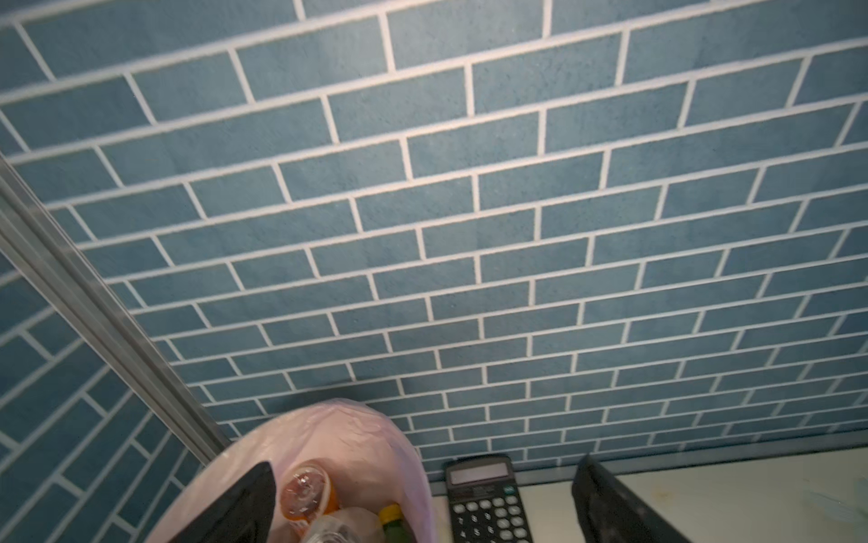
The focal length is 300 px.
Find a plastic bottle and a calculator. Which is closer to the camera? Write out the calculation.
Plastic bottle: at (393, 519), depth ≈ 40.5 cm
Calculator: at (486, 510), depth ≈ 49.6 cm
Depths: 40.5 < 49.6
Answer: plastic bottle
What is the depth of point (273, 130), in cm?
27.7
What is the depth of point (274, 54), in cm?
24.9
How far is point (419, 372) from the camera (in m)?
0.439
